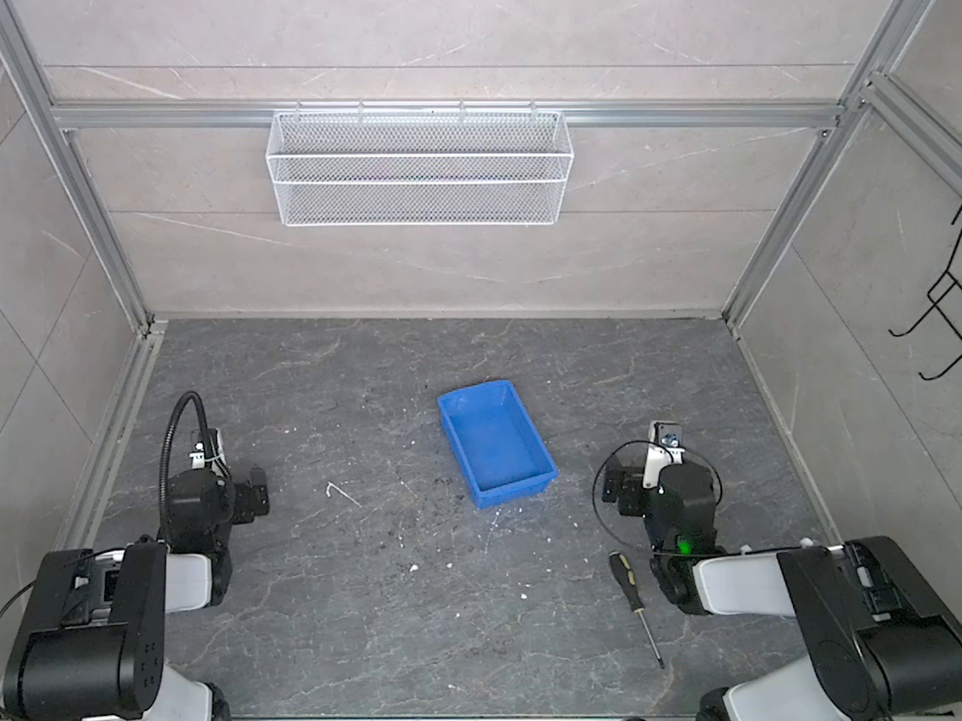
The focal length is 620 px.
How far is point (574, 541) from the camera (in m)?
0.935
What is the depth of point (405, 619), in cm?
86.1
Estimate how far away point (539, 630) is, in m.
0.855
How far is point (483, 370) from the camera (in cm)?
115.3
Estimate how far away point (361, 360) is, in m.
1.169
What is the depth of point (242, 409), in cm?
109.4
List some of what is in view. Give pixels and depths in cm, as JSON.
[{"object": "blue plastic bin", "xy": [498, 447], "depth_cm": 100.7}]
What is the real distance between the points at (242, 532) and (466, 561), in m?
0.343
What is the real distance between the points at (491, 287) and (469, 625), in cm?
63.7
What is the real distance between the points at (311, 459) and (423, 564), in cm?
25.4
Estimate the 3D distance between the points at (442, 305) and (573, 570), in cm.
57.7
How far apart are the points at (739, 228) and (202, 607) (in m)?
1.058
